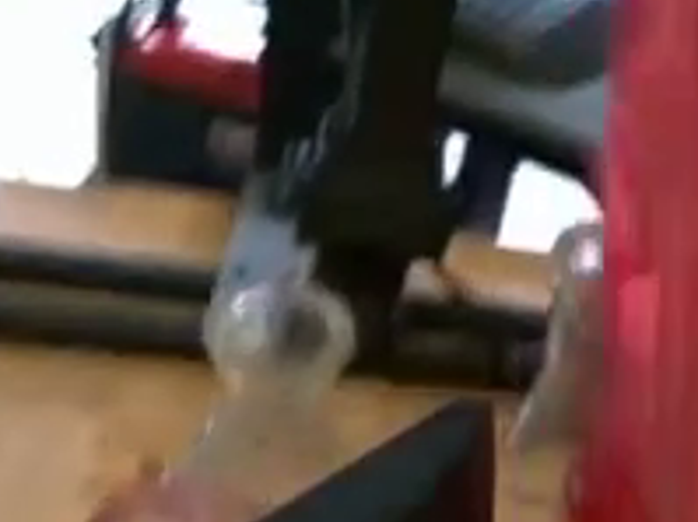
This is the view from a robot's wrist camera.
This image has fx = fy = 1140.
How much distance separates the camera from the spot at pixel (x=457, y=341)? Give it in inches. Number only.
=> 28.8
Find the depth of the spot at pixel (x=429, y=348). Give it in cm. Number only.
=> 72.1
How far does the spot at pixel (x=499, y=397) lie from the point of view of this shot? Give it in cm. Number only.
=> 71.9
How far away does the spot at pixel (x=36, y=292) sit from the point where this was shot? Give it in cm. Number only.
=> 74.3
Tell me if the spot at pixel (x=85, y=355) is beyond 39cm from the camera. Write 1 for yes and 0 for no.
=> 1
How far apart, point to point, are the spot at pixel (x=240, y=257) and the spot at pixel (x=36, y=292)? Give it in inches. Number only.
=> 4.6
